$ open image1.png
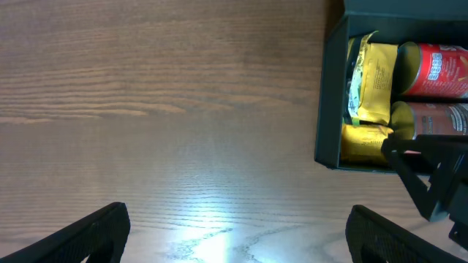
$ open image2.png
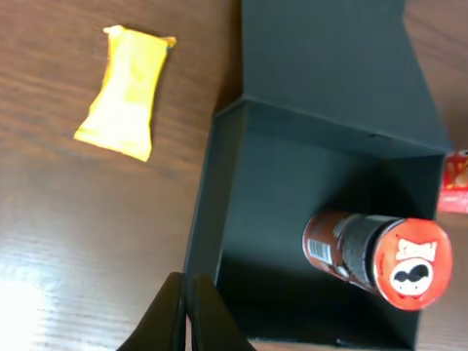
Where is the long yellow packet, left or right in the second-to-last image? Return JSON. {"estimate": "right"}
